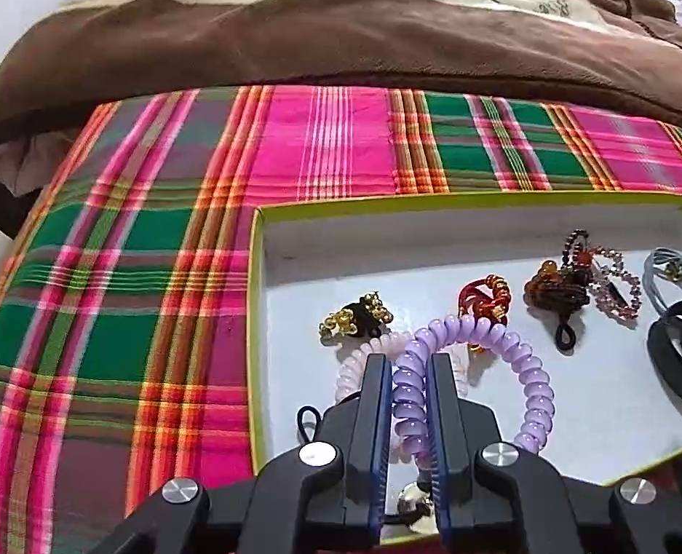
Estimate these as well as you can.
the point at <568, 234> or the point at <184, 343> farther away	the point at <568, 234>
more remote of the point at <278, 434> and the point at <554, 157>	the point at <554, 157>
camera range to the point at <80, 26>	561 mm
